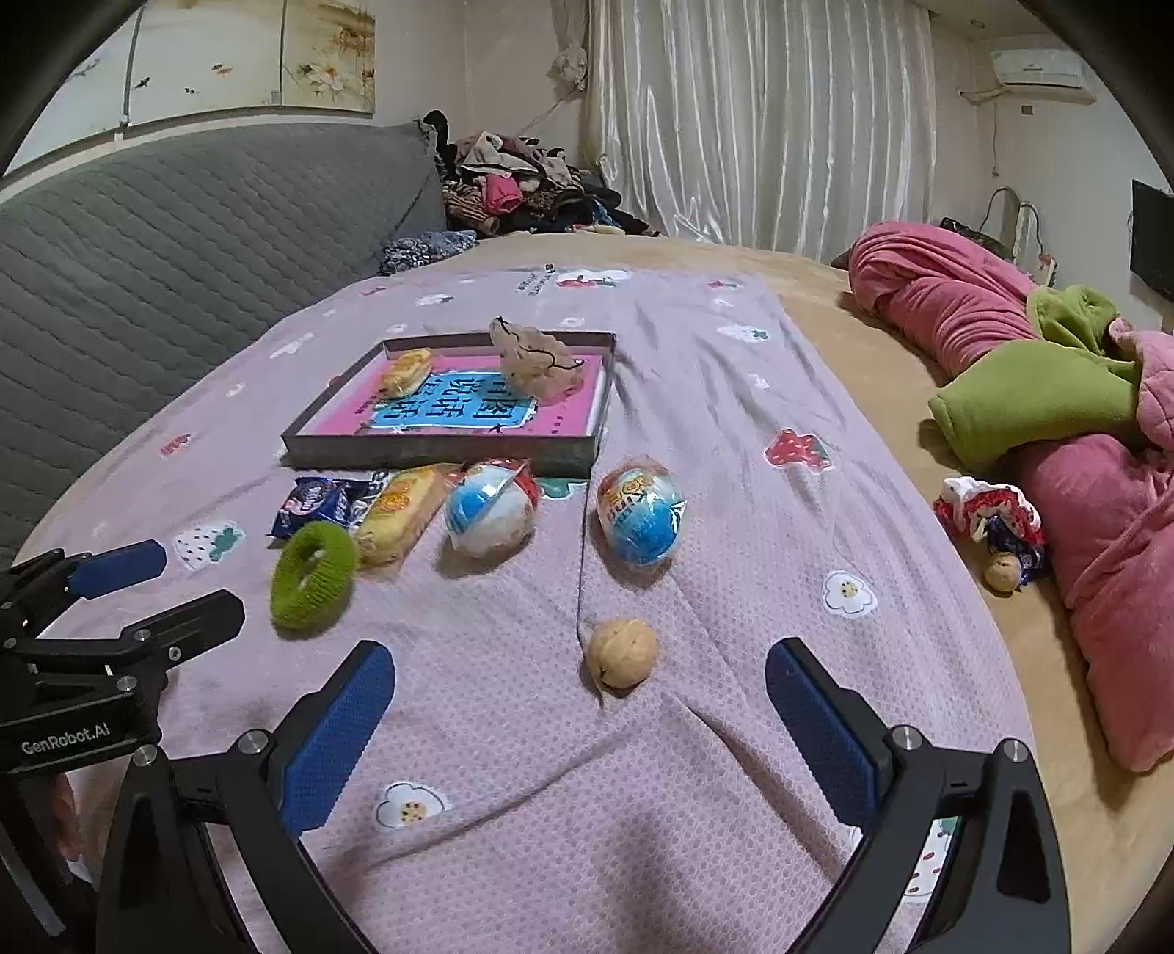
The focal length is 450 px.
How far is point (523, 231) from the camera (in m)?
1.644
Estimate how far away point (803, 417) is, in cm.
39.7
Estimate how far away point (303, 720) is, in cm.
7.1
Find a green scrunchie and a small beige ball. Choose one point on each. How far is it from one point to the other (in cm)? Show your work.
Green scrunchie: pixel (303, 594), depth ≈ 20.8 cm
Small beige ball: pixel (621, 650), depth ≈ 20.0 cm
Difference across the image ≈ 17.1 cm
Depth difference = 20.8 - 20.0 = 0.8 cm
Distance = √(difference across the image² + depth difference²) = √(17.1² + 0.8²) = 17.1 cm
